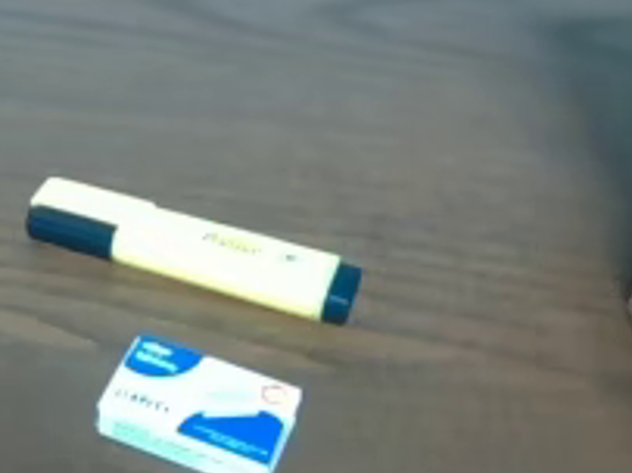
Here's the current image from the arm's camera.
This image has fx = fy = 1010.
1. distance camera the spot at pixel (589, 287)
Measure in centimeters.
Looks like 38.1 centimeters.
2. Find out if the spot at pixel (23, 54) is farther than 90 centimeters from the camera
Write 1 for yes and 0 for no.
0
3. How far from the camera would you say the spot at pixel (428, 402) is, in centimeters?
32.2 centimeters from the camera.
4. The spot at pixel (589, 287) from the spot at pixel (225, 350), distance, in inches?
They're about 5.4 inches apart.
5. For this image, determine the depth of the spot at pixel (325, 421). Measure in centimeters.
Its depth is about 30.8 centimeters.
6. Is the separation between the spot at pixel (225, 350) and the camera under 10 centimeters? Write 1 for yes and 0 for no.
0
